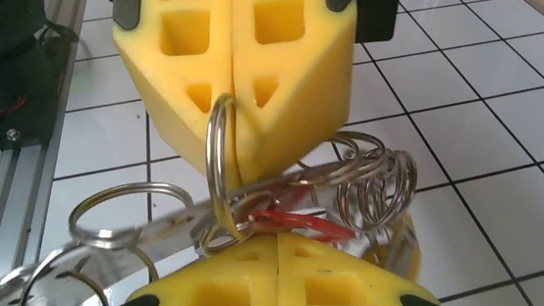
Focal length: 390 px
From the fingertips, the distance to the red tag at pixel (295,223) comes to twelve millimetres.
